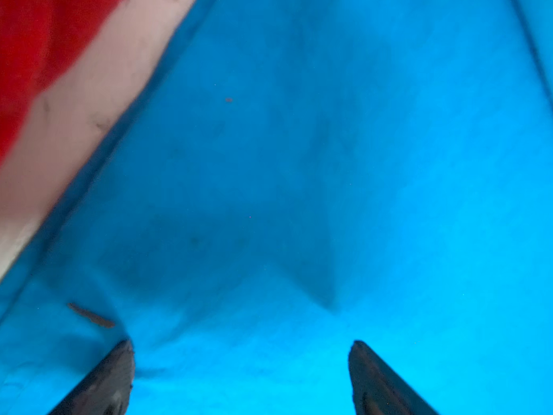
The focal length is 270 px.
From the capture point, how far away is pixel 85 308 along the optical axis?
0.081 meters

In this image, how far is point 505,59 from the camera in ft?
0.341

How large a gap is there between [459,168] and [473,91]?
25 millimetres

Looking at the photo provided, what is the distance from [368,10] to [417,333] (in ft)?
0.410

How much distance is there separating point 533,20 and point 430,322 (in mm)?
113

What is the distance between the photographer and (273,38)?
0.080 m

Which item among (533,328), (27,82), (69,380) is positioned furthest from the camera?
(533,328)

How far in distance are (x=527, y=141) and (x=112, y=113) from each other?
15.0 centimetres

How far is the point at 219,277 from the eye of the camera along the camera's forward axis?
0.094m

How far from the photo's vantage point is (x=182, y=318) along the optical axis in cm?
9.4

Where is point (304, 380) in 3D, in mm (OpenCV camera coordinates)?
(11, 71, 121)

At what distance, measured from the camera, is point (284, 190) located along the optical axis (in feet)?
0.308

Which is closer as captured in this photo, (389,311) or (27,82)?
(27,82)

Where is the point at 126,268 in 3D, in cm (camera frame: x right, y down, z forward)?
(-5.0, 1.9, 8.3)

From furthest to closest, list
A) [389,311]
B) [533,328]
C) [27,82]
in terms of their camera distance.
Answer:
[533,328], [389,311], [27,82]

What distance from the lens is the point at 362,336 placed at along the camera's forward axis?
12.4cm

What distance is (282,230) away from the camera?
0.321 feet

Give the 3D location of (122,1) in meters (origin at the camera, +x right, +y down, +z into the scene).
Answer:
(-0.040, -0.050, 0.065)

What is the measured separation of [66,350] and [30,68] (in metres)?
0.082

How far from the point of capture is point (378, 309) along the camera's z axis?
0.123m

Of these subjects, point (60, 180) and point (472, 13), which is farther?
point (472, 13)

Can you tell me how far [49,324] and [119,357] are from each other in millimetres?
26

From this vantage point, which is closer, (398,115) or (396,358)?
(398,115)
